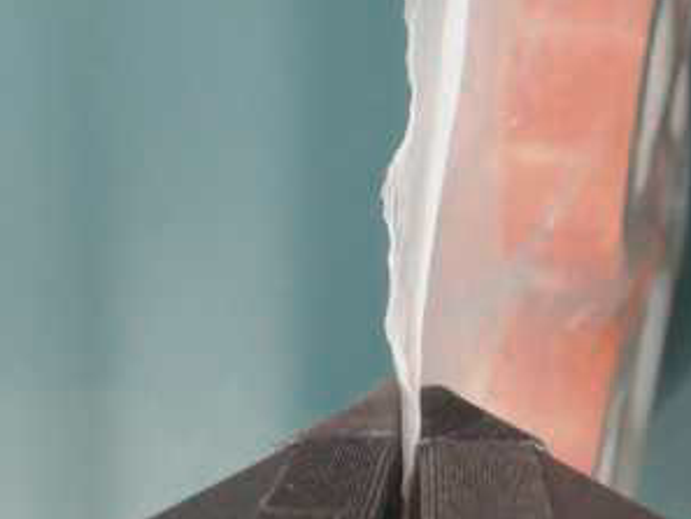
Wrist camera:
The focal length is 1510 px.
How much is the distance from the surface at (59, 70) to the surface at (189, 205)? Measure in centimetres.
4.3
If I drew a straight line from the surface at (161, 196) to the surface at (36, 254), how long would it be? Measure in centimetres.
3.5
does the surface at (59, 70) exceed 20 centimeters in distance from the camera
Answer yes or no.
Yes.
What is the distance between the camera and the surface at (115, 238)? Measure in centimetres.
36.1
